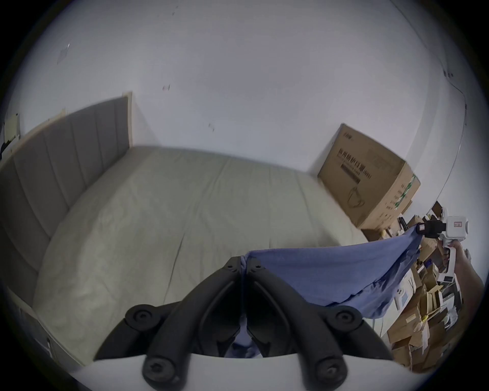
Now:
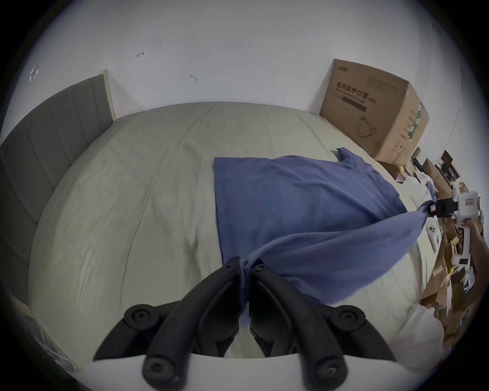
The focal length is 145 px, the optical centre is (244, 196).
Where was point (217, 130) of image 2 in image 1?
[227, 200]
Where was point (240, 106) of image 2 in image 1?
[248, 165]
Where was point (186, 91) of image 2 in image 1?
[202, 138]
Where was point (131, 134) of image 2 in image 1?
[149, 179]
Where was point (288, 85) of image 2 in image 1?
[294, 148]
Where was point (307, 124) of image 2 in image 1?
[303, 194]
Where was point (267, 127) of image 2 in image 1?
[268, 200]
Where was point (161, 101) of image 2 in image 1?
[178, 142]
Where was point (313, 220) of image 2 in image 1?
hidden
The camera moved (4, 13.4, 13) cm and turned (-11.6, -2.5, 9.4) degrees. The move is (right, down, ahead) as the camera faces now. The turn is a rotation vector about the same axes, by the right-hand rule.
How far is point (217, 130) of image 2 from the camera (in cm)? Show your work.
Same point in image 1: (227, 200)
Lens distortion: too large to triangulate
Depth by eye ≈ 46.0 cm
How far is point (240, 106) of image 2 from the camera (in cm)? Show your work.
Same point in image 1: (248, 165)
Lens distortion: too large to triangulate
Depth by eye ≈ 71.8 cm
